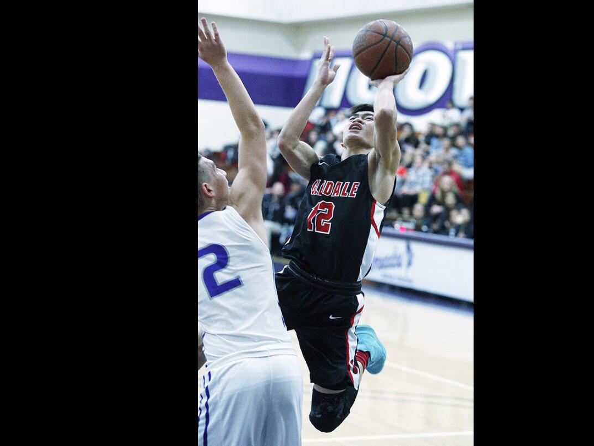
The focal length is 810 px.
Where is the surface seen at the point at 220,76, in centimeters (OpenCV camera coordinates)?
(-34, -65, 362)

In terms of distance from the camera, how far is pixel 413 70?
58.8ft

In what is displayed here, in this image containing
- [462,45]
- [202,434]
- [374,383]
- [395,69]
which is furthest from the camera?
[462,45]

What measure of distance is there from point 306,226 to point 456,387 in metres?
4.00

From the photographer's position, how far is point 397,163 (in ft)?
15.0

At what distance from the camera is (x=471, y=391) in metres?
8.00

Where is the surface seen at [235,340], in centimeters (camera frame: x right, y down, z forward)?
(-26, 50, 349)

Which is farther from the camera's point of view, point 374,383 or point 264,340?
point 374,383

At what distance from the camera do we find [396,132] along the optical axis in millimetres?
4378

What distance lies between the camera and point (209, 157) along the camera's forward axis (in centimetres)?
1965

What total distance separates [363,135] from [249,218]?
1458mm

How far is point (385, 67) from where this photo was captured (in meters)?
4.53

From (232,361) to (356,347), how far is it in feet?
5.19

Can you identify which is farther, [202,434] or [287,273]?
[287,273]

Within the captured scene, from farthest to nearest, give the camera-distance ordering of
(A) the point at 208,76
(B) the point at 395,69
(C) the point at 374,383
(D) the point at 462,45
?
(A) the point at 208,76
(D) the point at 462,45
(C) the point at 374,383
(B) the point at 395,69

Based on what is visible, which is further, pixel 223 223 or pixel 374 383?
pixel 374 383

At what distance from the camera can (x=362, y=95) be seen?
62.2 feet

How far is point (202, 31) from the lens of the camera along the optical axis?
363cm

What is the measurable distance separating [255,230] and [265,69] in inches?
721

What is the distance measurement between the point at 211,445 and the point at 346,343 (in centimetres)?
153

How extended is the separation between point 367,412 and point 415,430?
0.63 meters

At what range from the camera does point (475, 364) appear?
112 inches

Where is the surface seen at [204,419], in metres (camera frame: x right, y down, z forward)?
(-0.39, 0.83, 3.45)
